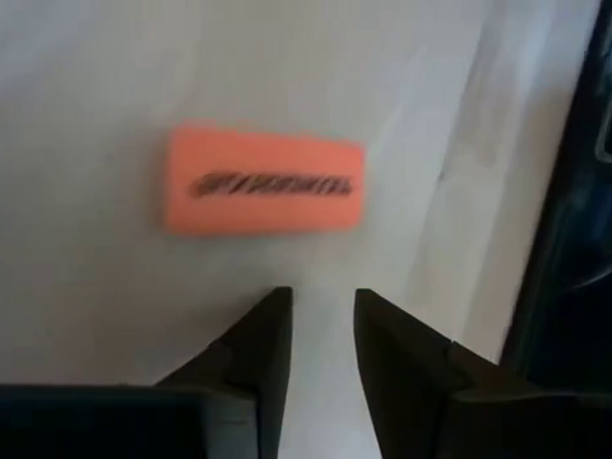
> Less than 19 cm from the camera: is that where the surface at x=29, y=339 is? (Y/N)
Y
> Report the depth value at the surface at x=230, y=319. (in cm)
10.6 cm
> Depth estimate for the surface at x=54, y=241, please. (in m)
0.078 m
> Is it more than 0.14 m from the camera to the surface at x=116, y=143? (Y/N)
N
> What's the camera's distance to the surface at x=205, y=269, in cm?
9.9 cm
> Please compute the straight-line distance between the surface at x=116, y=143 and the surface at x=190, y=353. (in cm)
5.2 cm
